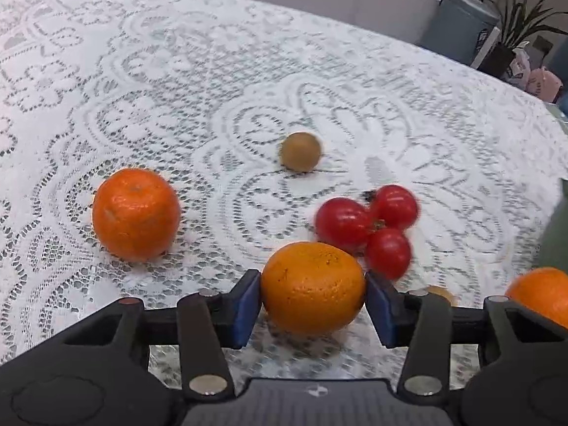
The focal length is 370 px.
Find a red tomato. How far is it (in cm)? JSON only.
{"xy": [387, 254], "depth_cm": 19.5}
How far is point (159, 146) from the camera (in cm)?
21.7
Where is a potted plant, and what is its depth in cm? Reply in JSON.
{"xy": [521, 21], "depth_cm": 158.2}
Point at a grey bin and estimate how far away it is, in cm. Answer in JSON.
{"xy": [452, 33], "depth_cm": 134.7}
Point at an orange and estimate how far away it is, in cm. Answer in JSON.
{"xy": [311, 283], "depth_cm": 13.3}
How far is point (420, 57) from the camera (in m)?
0.477
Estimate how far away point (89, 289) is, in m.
0.145
